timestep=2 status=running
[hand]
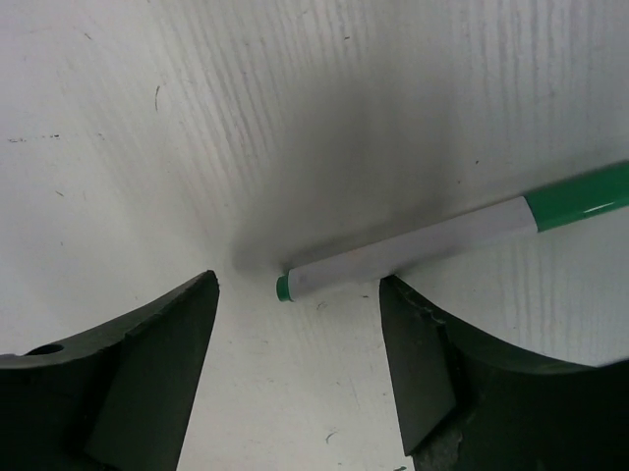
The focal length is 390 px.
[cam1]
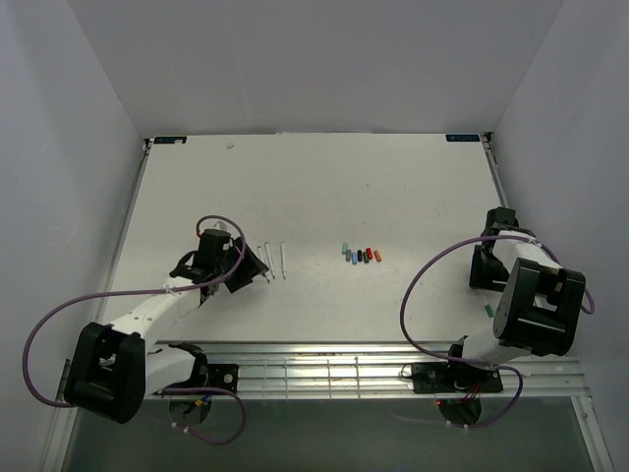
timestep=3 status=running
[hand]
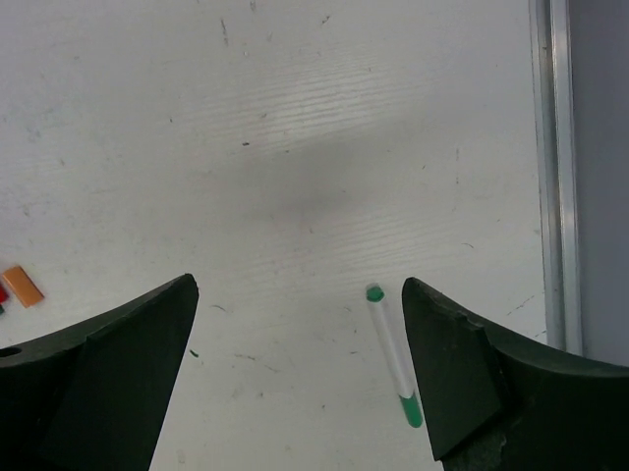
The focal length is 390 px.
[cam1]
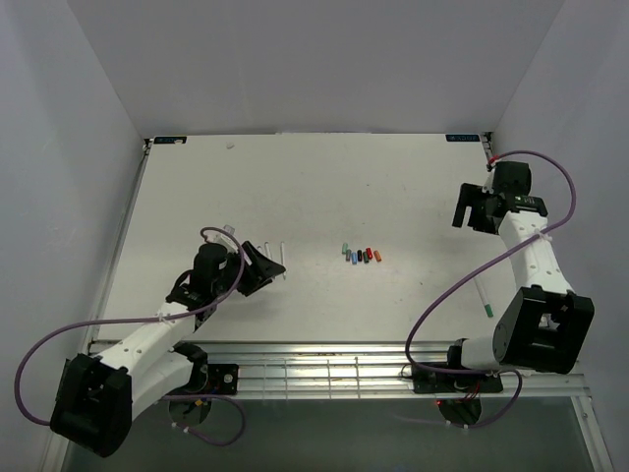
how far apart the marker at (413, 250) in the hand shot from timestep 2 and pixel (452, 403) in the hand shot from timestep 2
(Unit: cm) About 7.2 centimetres.
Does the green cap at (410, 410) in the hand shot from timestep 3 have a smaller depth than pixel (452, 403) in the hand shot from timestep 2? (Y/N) N.
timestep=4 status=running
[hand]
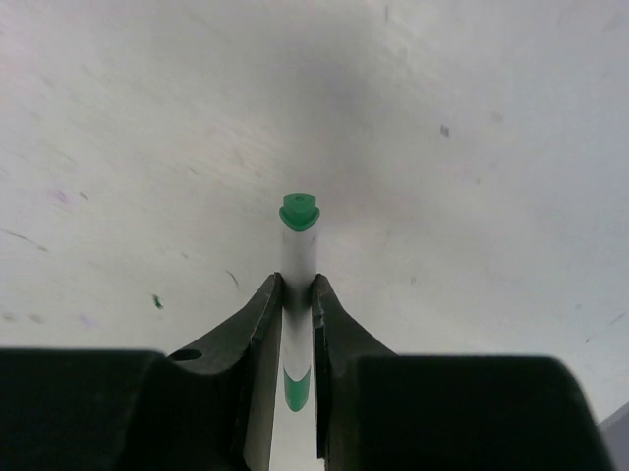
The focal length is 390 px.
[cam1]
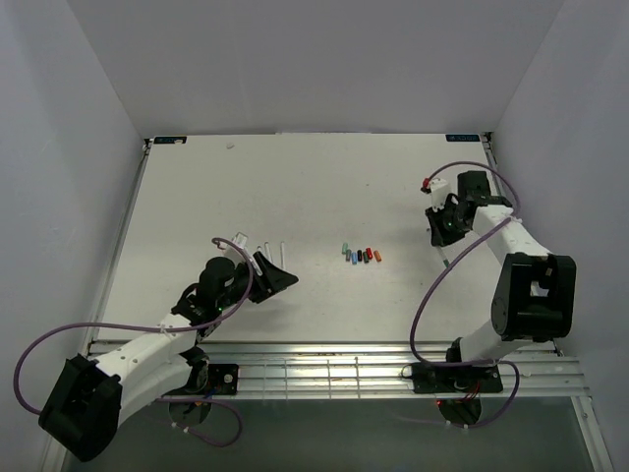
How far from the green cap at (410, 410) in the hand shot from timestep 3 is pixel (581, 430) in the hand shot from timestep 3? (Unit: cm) About 28.1 centimetres.
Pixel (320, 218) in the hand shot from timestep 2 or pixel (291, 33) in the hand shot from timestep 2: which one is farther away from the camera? Pixel (320, 218) in the hand shot from timestep 2.
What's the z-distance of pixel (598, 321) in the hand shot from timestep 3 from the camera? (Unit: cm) About 28.4 centimetres.
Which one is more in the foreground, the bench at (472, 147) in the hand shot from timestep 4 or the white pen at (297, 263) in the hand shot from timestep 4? The white pen.
